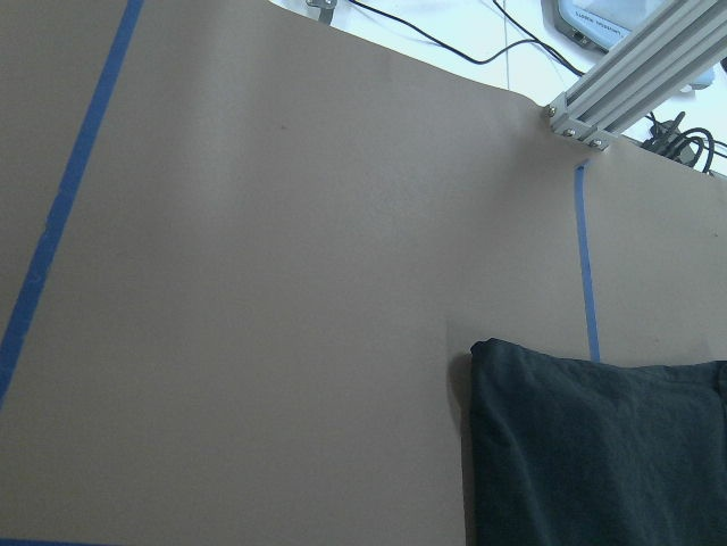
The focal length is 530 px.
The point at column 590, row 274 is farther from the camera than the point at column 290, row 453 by 0.15 metres.
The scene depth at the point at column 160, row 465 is 0.28 metres.
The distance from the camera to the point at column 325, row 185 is 0.39 metres.
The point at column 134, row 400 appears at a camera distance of 0.29 metres.
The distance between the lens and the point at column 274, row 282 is 0.35 metres.
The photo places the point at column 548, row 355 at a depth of 0.41 metres.
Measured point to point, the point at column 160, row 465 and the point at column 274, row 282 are 0.13 metres apart.
